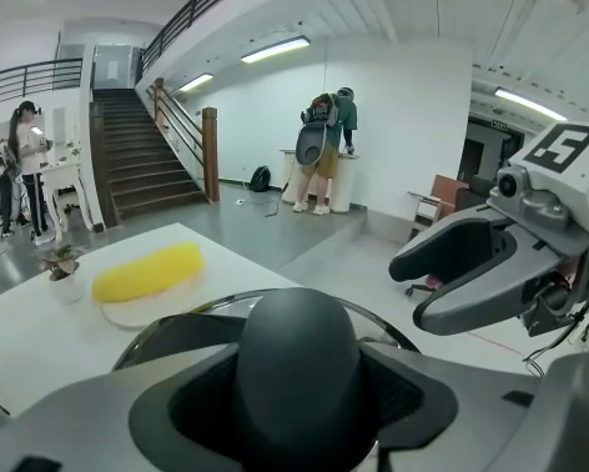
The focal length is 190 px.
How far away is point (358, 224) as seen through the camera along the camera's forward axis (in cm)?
235.4

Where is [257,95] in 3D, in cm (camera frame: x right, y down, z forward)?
(-67.9, -263.1, 308.7)

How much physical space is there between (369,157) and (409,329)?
2190mm

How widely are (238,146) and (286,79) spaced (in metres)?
1.605

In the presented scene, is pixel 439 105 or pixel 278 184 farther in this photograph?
pixel 278 184

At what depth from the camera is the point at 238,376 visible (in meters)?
0.079

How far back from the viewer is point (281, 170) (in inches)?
129.74

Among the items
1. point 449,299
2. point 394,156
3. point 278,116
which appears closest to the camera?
point 449,299

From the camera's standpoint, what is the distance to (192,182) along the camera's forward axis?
102.28 inches

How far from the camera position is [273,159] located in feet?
10.864

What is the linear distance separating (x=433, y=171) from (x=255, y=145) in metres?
3.018

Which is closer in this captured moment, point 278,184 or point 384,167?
point 384,167

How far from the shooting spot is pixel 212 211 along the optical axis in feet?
7.179

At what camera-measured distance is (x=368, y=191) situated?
8.413 ft

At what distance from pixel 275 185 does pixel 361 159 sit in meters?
1.616

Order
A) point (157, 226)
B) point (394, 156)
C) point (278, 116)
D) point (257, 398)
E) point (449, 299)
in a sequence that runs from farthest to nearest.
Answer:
point (278, 116)
point (394, 156)
point (157, 226)
point (449, 299)
point (257, 398)

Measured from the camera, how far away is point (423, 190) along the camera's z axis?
7.049 feet

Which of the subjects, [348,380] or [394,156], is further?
[394,156]

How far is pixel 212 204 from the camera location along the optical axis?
8.100 feet

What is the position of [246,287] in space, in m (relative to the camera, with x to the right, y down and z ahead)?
(-0.069, 0.074, 0.260)

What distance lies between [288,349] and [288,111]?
11.554 ft

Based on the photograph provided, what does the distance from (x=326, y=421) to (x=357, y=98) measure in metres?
3.098

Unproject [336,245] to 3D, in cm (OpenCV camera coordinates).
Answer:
(42.6, 9.3, 188.9)
